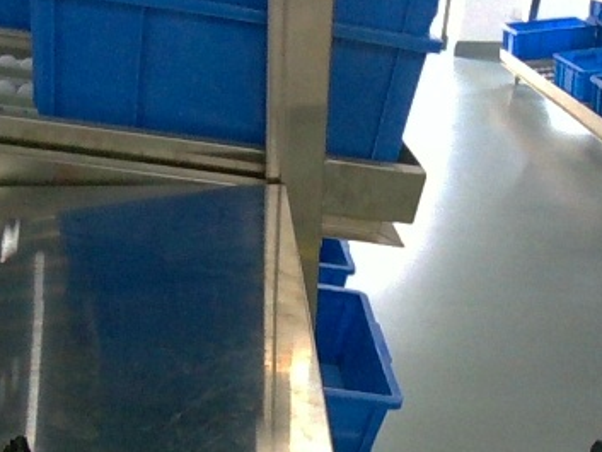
Need depth of pixel <370, 314> from the camera. [centimetres]
132.5
Is the distance from the camera to pixel <123, 382> smaller than the distance from the camera to pixel <297, 193>?
Yep
Tell me if pixel <74, 150> is beyond 200 cm from the camera.
Nope
How far is it from pixel <130, 89> over to pixel <285, 127> in centimetres?
20.8
Depth estimate for pixel <403, 132>, please. [centimetres]
84.8
Where along the depth axis is pixel <285, 127>, counting from the camera in centimetres?
74.7
How far from the camera would you say pixel <130, 89> is in centimetres?
81.9
